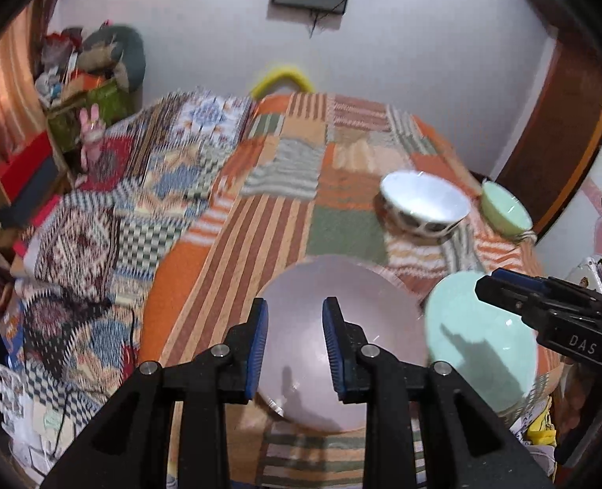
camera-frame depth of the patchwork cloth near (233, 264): 28.3 cm
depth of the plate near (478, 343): 21.2 cm
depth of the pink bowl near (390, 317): 20.6 cm
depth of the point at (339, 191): 38.3 cm
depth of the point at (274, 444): 15.3 cm
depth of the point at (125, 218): 39.6 cm
